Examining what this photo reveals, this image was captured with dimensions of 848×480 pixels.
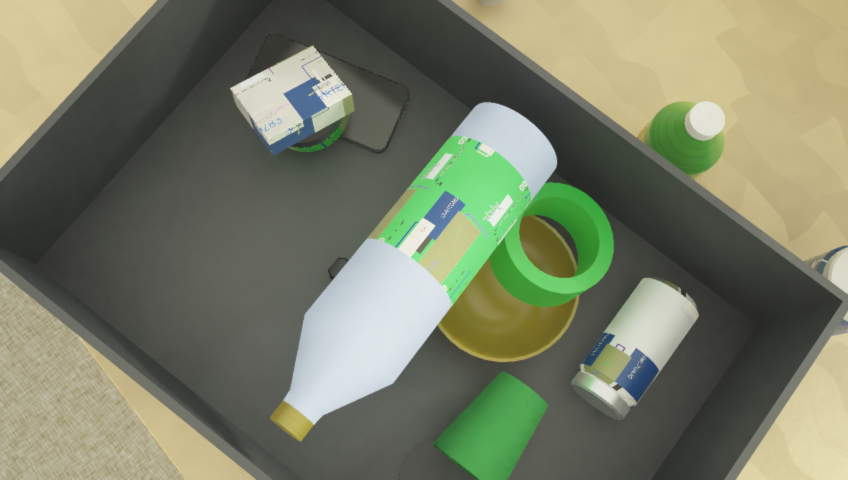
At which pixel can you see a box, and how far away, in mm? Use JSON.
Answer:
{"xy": [293, 99], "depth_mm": 822}

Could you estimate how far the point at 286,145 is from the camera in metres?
0.824

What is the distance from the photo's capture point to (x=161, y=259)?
34.73 inches

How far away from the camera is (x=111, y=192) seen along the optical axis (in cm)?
89.2

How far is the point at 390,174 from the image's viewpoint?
91.3cm

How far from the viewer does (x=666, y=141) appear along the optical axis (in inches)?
31.56

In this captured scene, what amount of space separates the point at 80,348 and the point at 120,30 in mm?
717

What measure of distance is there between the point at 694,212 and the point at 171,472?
996mm

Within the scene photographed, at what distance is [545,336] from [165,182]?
0.397m

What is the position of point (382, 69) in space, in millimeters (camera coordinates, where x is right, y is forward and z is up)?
(-42, 935, 173)

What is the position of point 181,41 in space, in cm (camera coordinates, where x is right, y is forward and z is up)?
(-21.9, 82.8, 17.9)

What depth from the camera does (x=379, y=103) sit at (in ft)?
3.013

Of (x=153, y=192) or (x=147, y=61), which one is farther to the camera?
(x=153, y=192)

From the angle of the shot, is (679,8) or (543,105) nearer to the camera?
(543,105)

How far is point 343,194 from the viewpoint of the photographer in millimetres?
906

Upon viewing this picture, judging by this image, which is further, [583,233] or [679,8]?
[679,8]

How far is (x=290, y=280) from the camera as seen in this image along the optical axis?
2.904 ft

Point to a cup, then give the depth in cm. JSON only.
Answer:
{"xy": [493, 429], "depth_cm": 79.6}

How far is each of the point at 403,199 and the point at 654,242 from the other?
0.958ft
